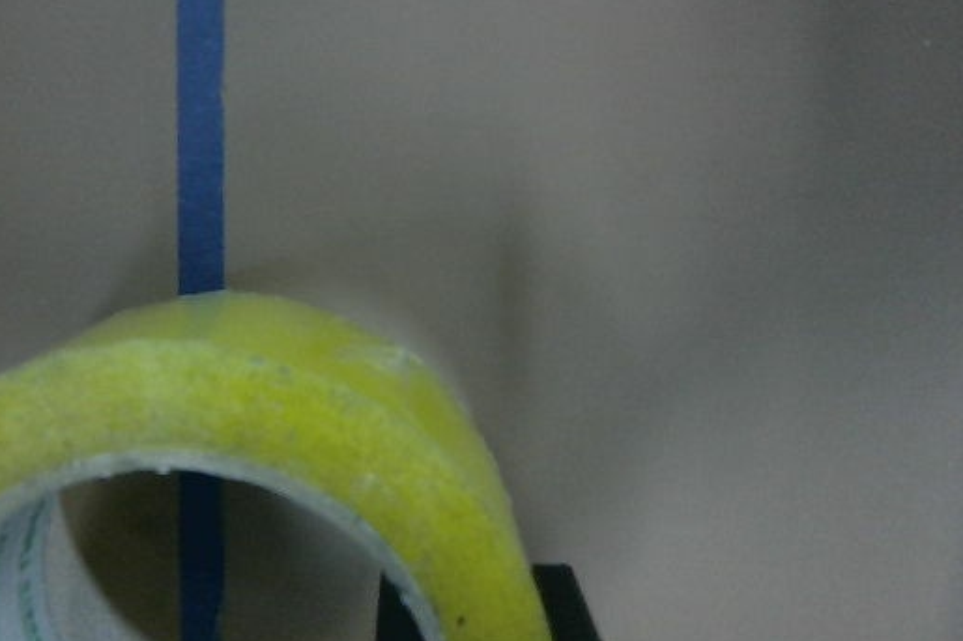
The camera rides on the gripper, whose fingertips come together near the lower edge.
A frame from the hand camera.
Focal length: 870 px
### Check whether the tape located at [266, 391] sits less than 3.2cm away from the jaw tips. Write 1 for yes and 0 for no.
0

